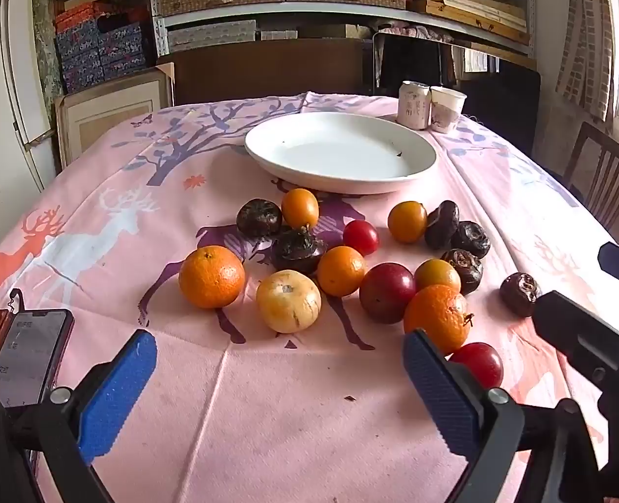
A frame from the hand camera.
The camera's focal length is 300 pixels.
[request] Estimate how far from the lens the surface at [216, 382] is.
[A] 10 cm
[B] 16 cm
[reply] [B] 16 cm
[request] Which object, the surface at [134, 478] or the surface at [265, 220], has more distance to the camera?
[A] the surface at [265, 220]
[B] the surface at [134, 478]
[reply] [A] the surface at [265, 220]
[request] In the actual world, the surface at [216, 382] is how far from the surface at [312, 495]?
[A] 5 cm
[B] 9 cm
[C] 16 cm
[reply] [B] 9 cm
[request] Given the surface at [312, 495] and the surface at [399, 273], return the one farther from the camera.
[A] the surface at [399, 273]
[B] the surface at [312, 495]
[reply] [A] the surface at [399, 273]
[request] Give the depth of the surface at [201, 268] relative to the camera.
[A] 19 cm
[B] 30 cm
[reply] [A] 19 cm
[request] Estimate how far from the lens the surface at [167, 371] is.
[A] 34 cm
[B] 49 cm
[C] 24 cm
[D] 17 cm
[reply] [D] 17 cm
